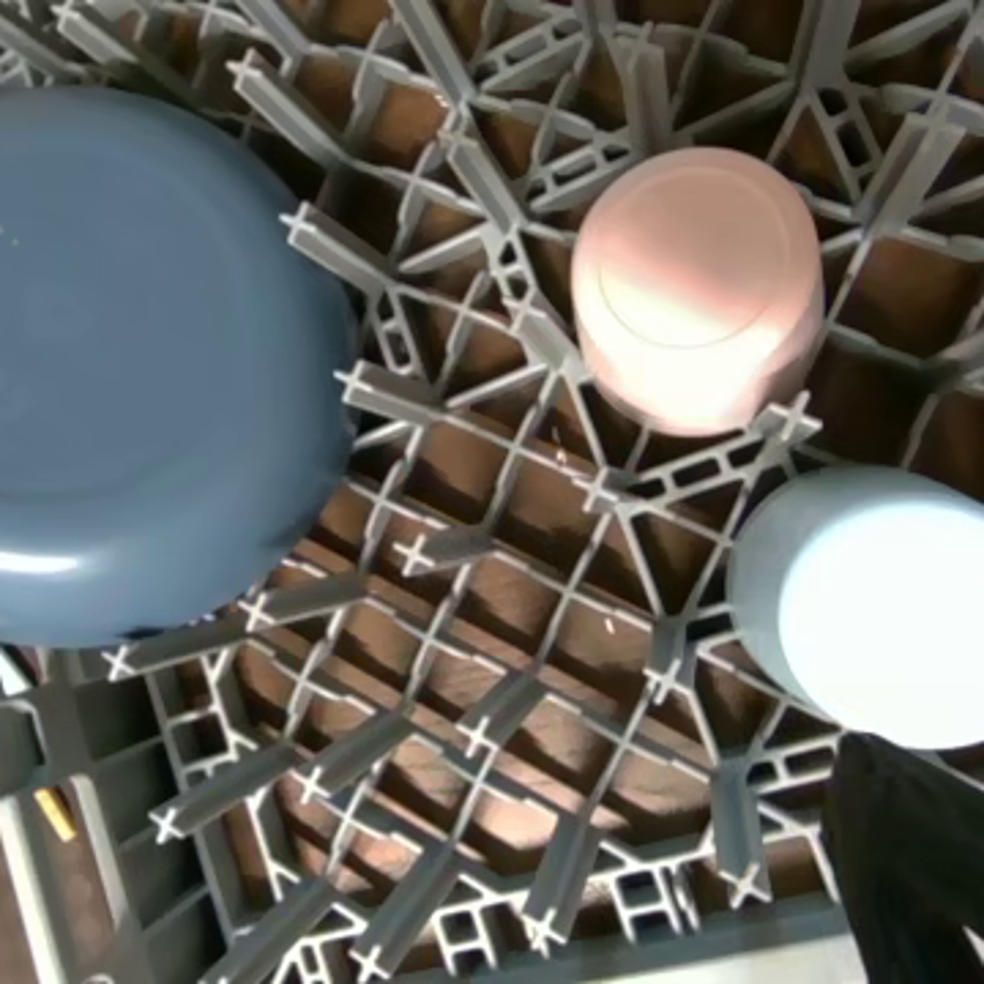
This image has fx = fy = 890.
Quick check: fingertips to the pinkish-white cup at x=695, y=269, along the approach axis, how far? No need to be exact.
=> Approximately 14 cm.
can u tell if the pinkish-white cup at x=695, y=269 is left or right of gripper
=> Right for the pinkish-white cup at x=695, y=269.
